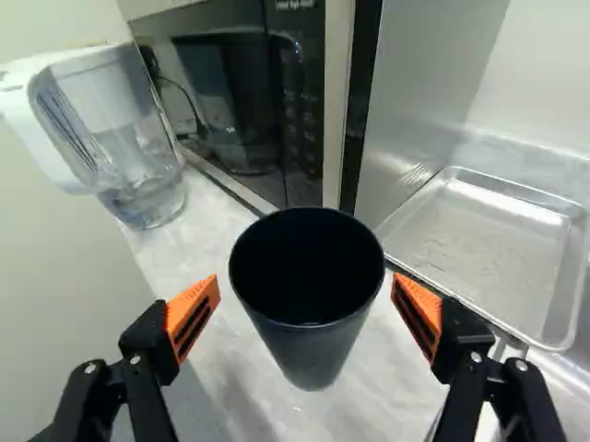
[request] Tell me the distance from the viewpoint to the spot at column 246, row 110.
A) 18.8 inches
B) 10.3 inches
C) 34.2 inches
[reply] B
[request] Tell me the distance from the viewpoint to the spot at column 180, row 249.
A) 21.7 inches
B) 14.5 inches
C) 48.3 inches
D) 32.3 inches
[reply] B
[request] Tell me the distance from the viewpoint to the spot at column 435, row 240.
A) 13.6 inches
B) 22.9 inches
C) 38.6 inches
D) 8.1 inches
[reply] A
